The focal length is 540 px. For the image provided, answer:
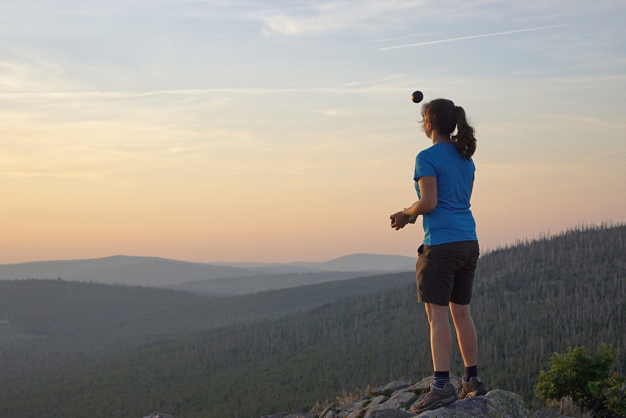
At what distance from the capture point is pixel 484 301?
1638 centimetres

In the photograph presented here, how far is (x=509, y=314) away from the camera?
14000 millimetres

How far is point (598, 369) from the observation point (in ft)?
20.3

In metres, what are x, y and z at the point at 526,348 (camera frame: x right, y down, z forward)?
(4.28, 2.79, 10.79)

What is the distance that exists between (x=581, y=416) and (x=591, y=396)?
381 mm

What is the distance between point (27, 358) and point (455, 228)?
2724 cm

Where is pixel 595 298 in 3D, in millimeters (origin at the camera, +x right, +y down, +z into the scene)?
(6793, 2164, 12945)

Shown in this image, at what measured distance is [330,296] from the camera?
39.5 m

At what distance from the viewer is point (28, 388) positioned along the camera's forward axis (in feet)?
60.1

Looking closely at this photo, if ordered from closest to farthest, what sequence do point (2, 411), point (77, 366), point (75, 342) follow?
point (2, 411)
point (77, 366)
point (75, 342)

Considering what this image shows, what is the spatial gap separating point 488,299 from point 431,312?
12.9 m

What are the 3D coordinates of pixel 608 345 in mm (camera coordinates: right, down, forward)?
(3643, 1687, 6648)

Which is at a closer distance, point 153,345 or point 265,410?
point 265,410

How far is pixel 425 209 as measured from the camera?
4551mm

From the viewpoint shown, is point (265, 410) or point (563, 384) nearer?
point (563, 384)

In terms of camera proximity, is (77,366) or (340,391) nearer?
(340,391)

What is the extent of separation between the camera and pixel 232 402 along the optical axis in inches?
489

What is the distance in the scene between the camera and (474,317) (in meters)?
14.9

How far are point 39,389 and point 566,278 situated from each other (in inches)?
673

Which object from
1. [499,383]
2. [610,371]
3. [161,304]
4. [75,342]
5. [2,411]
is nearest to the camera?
[610,371]

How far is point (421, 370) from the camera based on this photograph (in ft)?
36.9

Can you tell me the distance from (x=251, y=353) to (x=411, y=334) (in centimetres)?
615

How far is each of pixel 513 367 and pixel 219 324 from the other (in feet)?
81.2
